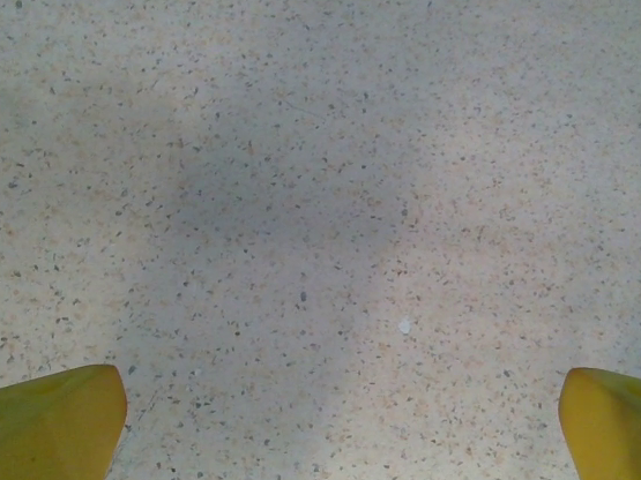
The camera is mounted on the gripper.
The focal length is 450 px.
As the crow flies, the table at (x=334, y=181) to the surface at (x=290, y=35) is 0.106 m.
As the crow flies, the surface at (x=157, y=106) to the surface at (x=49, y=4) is 0.087 m.
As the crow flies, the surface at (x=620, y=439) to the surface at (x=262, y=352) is 0.190 m.
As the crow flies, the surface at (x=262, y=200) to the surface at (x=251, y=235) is 0.023 m.
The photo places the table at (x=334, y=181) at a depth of 0.278 m.
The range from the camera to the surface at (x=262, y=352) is 0.244 m.
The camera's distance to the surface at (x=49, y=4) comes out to 0.260 m.
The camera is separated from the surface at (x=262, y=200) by 0.264 m.
